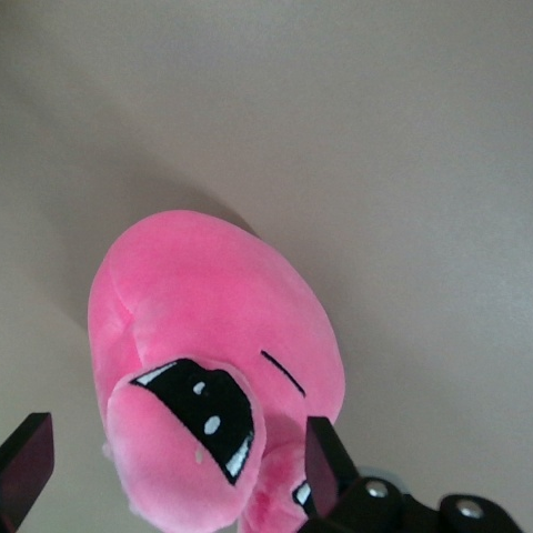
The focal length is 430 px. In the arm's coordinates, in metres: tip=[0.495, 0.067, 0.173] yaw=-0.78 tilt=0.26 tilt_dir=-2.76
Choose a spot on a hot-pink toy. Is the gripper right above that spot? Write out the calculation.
Hot-pink toy: pixel (215, 358)
Going straight down, the gripper lands at: (184, 424)
Offset right in the image ≈ 0.009 m
Offset up in the image ≈ 0.011 m
Image right, in the arm's axes = (cos(yaw), sin(yaw)) = (cos(-0.78), sin(-0.78)) = (0.711, -0.703)
Image up, in the arm's axes = (-sin(yaw), cos(yaw)) = (0.703, 0.711)
Move = offset right × image right + offset up × image up = 0.009 × (0.711, -0.703) + 0.011 × (0.703, 0.711) = (0.014, 0.001) m
Goal = tip + move = (0.495, 0.067) + (0.014, 0.001) = (0.509, 0.068) m
Distance to move = √(0.014² + 0.001²) = 0.014 m
Lined up (within 0.02 m)? 0.014 < 0.02, so yes
